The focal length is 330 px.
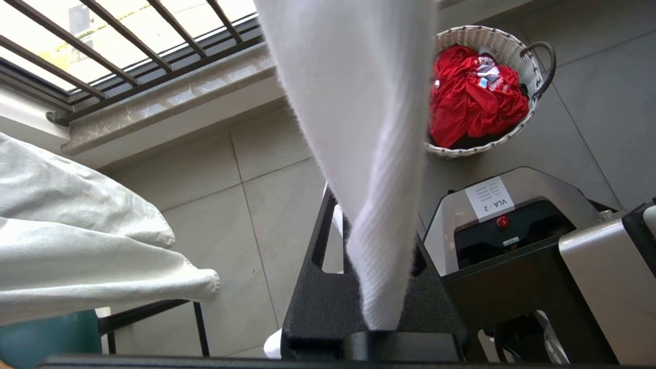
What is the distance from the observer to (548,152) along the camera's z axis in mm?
1151

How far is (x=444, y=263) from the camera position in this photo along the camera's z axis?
0.789 metres

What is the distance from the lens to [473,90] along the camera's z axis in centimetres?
87.3

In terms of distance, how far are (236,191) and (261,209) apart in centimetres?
13.4

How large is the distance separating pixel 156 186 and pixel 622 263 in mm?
1535

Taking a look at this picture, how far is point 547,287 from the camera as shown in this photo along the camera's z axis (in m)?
0.257

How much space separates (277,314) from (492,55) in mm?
1139

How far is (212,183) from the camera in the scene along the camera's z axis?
1.397 m

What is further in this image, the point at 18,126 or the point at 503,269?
the point at 18,126

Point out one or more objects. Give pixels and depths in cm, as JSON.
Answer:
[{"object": "red cloth", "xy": [473, 98], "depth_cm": 87.3}, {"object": "laundry basket", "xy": [505, 46], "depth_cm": 92.7}]

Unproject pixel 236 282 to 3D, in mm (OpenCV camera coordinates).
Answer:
(-367, 375, 1322)

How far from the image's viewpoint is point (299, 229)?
4.265 ft

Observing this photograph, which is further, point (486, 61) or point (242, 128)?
point (242, 128)

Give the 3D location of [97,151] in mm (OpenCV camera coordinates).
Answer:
(-913, -145, 1307)

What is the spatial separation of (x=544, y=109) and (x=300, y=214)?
97.3 centimetres

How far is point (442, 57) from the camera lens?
959 mm

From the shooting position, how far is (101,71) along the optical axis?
1.141m

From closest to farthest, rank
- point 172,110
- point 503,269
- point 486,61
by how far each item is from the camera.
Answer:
1. point 503,269
2. point 486,61
3. point 172,110
